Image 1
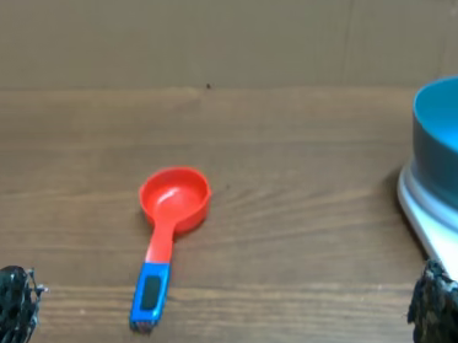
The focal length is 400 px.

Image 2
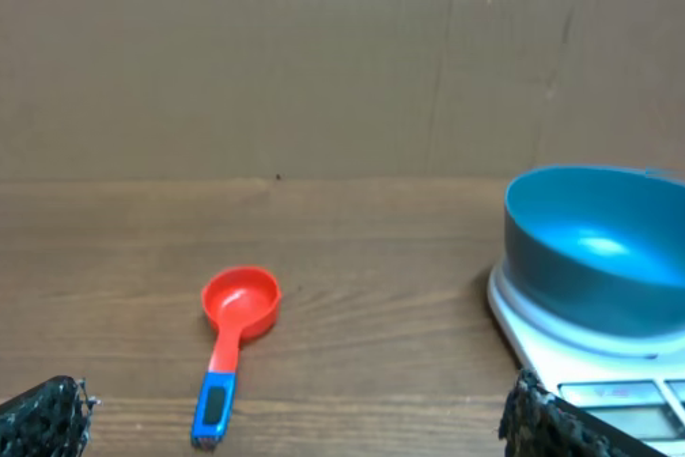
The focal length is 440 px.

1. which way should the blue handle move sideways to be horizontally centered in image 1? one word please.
right
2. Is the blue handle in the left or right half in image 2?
left
